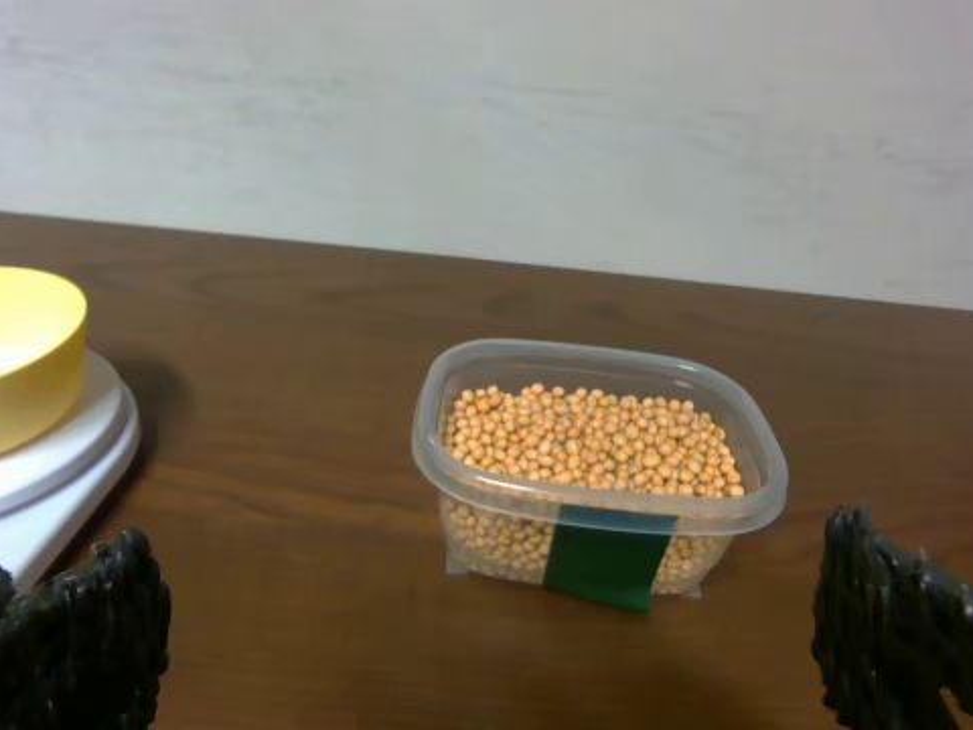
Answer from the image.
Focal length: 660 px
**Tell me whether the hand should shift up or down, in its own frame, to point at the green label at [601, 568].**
Shift down.

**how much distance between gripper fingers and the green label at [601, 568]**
7.9 inches in a straight line.

